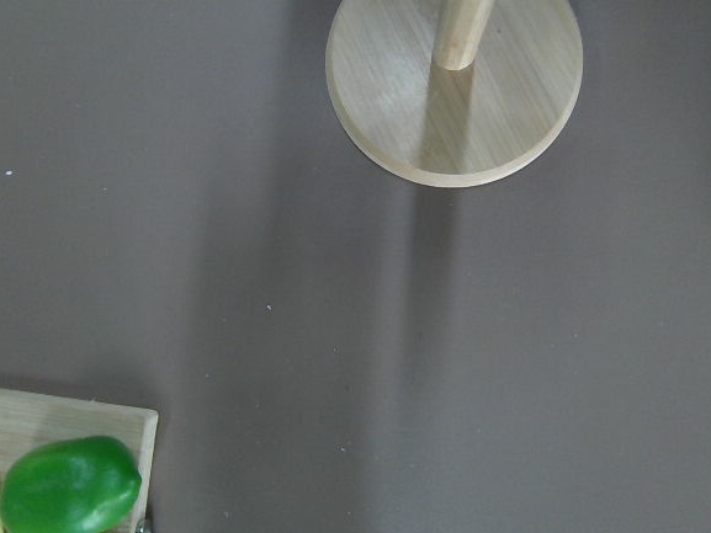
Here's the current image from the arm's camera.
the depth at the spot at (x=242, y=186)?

13.6 in.

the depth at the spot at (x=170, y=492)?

13.2 in.

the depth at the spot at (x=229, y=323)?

13.4 in.

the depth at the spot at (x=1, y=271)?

13.8 in.

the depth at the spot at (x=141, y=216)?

13.7 in.

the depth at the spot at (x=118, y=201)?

13.7 in.

